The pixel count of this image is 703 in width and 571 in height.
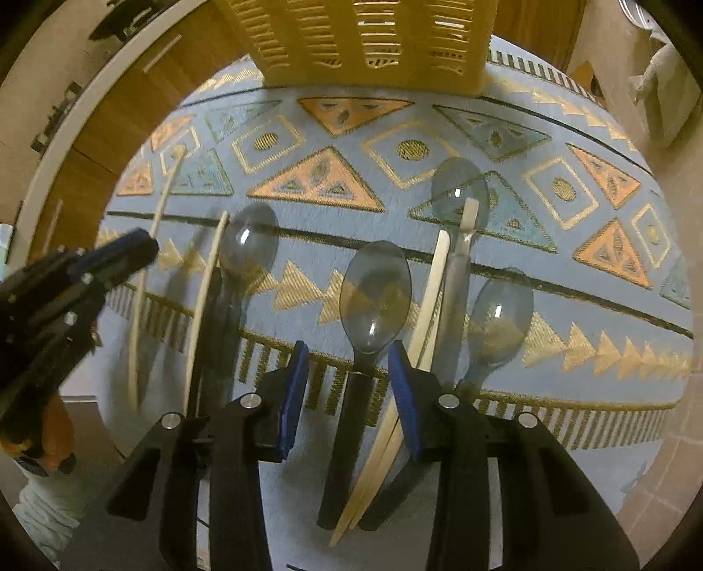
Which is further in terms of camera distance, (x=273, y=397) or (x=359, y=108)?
(x=359, y=108)

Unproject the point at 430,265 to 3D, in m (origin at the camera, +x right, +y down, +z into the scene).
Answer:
(0.041, -0.011, 0.135)

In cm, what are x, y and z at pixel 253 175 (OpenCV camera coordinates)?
(-6.6, -7.6, 16.6)

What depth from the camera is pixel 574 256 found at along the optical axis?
0.389 ft

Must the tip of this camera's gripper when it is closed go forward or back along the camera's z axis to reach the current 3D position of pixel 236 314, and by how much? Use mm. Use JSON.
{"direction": "forward", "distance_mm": 21}

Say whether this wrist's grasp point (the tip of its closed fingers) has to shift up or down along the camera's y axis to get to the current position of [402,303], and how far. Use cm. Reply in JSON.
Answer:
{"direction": "up", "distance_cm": 2.8}

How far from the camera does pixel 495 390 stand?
0.118 meters

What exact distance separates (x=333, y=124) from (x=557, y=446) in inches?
8.12

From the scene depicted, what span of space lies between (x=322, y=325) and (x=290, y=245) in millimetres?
49

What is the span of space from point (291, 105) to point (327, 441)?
232mm

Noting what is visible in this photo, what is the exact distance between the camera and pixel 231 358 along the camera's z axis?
14.7 cm

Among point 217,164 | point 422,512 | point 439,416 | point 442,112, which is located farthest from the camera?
point 217,164

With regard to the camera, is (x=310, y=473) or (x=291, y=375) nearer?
(x=291, y=375)

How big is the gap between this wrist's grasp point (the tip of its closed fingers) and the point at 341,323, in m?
0.021

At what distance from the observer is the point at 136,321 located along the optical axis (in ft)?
0.550

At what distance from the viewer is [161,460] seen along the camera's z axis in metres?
0.046

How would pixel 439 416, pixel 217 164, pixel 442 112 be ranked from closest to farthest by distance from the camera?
pixel 439 416 → pixel 442 112 → pixel 217 164

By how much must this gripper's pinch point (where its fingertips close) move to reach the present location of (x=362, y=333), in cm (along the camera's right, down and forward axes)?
(0.5, -1.3, 0.5)

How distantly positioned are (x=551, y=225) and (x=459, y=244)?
2.50 inches

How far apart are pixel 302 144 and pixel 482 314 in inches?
6.04

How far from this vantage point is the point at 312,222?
15.1 centimetres

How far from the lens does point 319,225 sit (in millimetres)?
150

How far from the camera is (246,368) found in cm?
14.4

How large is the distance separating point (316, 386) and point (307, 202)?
0.342 feet

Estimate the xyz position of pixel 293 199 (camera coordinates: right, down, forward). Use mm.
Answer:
(-35, -53, 156)

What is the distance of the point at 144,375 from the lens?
0.524 ft
